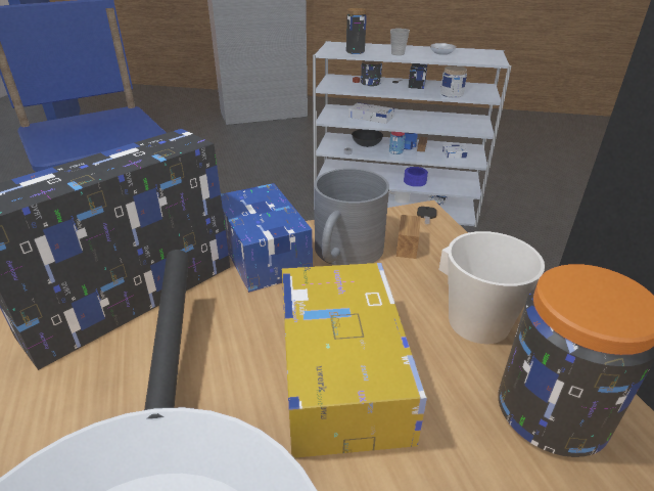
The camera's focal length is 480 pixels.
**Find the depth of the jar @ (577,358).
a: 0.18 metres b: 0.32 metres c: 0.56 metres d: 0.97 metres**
b: 0.32 metres

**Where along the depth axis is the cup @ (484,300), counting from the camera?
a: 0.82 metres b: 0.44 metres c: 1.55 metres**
b: 0.44 metres

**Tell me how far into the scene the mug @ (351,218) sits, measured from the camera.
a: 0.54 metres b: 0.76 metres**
a: 0.54 metres

